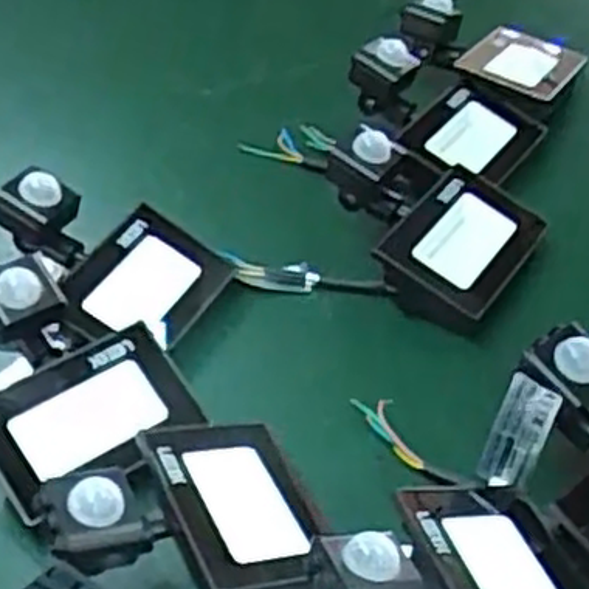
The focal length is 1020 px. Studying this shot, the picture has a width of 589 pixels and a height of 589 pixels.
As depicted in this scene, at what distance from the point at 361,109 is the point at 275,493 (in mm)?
318

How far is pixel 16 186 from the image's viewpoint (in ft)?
1.978

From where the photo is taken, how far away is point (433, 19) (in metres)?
0.781

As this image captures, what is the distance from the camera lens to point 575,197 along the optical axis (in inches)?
27.85

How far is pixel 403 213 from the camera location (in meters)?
0.639

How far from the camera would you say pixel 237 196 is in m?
0.768

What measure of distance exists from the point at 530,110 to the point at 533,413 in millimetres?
317

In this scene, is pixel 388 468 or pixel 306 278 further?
pixel 306 278

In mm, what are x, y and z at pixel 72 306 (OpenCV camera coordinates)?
(-124, 7, 579)

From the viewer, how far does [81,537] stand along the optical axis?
42.6cm

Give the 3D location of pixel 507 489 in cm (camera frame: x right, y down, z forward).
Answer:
(10.5, 9.6, 49.8)

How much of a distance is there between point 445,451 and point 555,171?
26.6 centimetres

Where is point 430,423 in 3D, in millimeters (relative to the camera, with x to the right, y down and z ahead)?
(73, 70, 547)

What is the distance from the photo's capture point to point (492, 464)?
51.0 cm

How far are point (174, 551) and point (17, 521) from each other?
94 millimetres

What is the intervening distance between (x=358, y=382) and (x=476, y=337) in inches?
2.93

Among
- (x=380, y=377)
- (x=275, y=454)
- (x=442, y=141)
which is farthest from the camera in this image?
(x=442, y=141)

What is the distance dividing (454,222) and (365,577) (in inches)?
11.76

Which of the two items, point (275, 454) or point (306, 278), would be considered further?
point (306, 278)

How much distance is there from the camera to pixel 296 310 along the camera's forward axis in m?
0.645

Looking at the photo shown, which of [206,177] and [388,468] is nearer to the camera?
[388,468]

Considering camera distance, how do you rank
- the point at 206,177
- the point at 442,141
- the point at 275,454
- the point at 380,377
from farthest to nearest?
the point at 206,177 → the point at 442,141 → the point at 380,377 → the point at 275,454

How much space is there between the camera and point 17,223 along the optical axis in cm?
60.0
